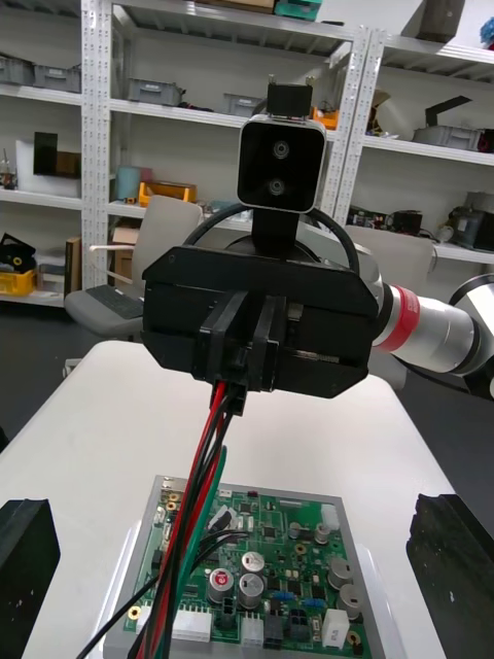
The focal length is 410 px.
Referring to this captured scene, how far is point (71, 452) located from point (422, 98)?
106.14 inches

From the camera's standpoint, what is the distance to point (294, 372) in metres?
0.199

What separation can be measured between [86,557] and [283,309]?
0.456 meters

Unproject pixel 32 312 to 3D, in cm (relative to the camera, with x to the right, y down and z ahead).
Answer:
(-145.7, -10.6, 277.2)

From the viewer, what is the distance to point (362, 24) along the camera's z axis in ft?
7.106

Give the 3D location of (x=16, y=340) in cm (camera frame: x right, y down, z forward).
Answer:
(-133.3, 7.3, 236.2)

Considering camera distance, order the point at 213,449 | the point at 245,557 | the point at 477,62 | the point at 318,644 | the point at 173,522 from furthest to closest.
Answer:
1. the point at 477,62
2. the point at 173,522
3. the point at 245,557
4. the point at 318,644
5. the point at 213,449

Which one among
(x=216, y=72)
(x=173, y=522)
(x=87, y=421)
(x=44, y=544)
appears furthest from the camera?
(x=216, y=72)

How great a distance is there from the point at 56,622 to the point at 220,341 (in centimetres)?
43.3

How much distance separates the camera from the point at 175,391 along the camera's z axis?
0.833 meters

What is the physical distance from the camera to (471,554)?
8.2 cm

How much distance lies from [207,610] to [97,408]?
0.517 meters

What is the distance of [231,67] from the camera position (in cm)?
239.5

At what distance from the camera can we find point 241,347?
144mm

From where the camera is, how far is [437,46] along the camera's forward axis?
2001mm

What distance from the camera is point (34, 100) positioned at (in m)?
2.448

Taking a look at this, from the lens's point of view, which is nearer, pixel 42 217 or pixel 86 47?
pixel 86 47

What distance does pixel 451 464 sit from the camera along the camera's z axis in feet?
6.182

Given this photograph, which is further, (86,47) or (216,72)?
(216,72)

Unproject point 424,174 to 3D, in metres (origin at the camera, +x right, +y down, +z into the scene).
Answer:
(1.242, -1.054, 2.751)

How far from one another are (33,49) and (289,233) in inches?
114.13

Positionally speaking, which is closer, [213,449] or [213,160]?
[213,449]

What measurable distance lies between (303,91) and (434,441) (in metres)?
2.194
